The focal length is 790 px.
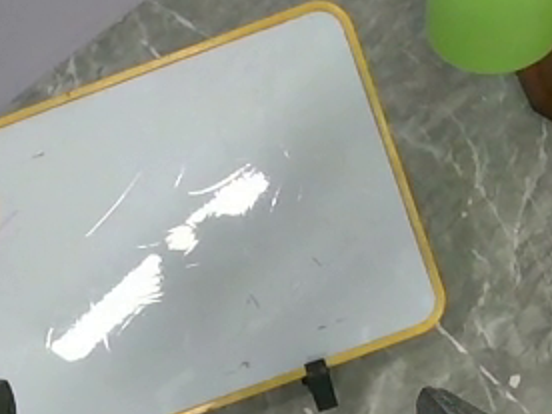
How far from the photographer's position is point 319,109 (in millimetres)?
486

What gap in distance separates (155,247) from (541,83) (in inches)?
11.77

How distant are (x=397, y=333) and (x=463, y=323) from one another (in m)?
0.051

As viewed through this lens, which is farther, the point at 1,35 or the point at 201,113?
the point at 1,35

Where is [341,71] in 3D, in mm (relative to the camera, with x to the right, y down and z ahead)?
(38, -80, 488)

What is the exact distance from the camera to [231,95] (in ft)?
1.581

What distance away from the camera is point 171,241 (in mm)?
476

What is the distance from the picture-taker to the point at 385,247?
487 mm

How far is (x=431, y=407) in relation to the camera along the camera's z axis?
14.1 cm

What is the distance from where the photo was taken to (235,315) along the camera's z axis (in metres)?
0.478

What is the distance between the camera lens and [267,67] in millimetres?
484

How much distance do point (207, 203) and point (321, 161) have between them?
0.073 metres

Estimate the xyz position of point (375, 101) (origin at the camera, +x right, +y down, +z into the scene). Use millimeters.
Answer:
(59, -63, 489)

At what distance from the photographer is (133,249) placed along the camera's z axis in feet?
1.553

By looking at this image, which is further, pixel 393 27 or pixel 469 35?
pixel 393 27

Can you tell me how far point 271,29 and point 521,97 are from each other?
210 millimetres

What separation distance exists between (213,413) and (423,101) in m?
0.278

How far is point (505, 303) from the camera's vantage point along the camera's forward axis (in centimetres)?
51.1

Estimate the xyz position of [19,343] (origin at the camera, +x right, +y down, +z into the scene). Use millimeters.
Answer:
(-158, 83, 465)

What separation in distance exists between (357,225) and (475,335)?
10.6 centimetres
